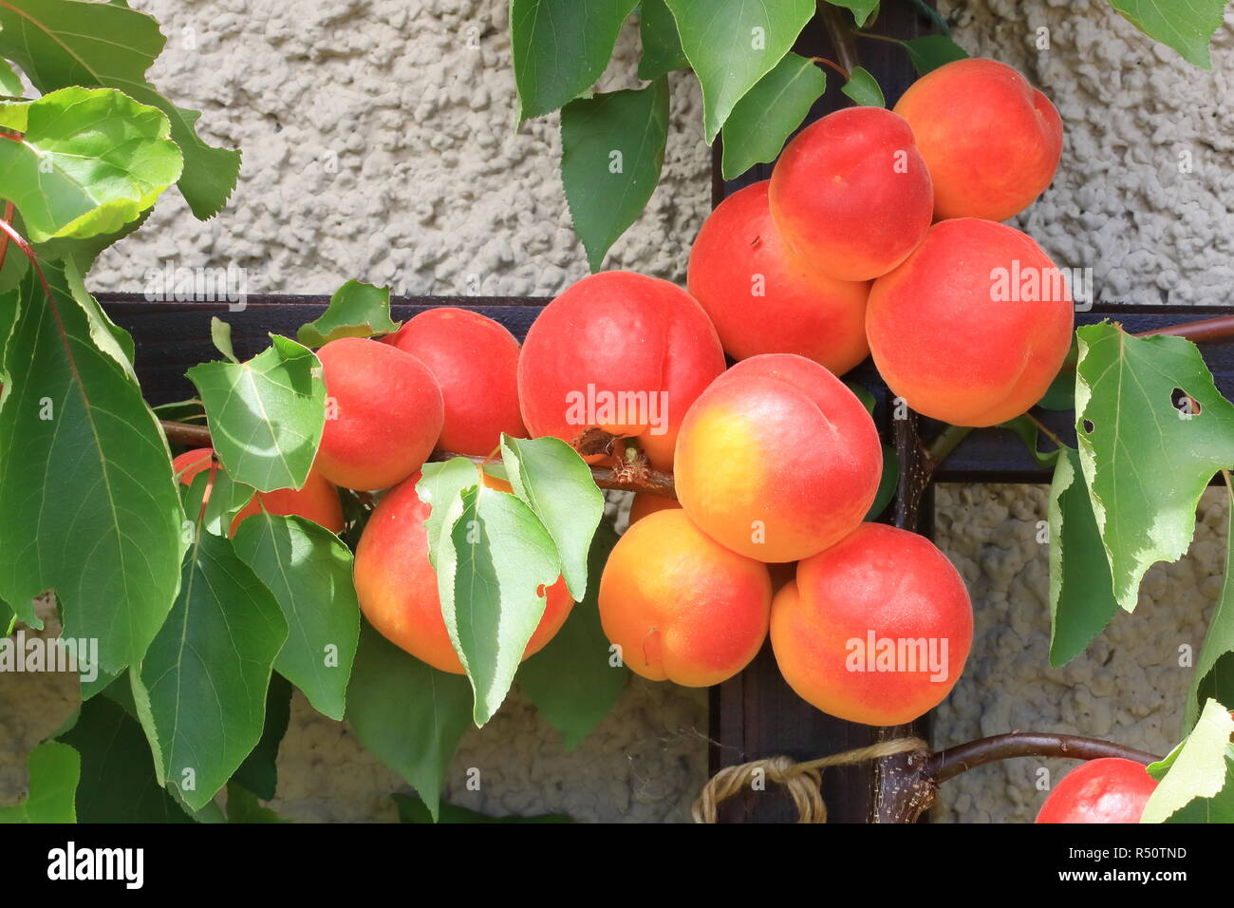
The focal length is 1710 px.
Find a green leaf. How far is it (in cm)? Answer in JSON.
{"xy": [210, 671], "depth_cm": 39.3}
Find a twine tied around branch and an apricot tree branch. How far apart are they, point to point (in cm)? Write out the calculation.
Twine tied around branch: at (794, 777), depth ≈ 46.5 cm
Apricot tree branch: at (596, 472), depth ≈ 42.9 cm
Offset across the image ≈ 9.9 cm
Depth offset = 46.5 − 42.9 = 3.6 cm
Distance = √(offset across the image² + depth offset²) = √(9.9² + 3.6²) = 10.5 cm
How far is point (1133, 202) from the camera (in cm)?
54.0
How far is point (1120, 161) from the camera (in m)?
0.540
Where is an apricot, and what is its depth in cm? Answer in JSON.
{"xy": [416, 582], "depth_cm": 40.3}
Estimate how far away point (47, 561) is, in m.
0.374
